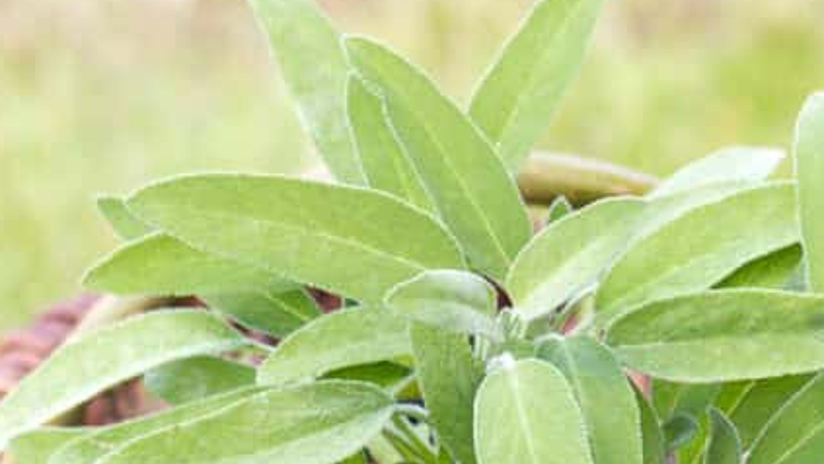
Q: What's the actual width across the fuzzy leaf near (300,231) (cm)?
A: It measures about 2.2 cm.
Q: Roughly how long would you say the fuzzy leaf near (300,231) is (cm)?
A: 7.4 cm end to end.
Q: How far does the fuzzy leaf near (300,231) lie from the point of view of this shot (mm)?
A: Roughly 688 mm.
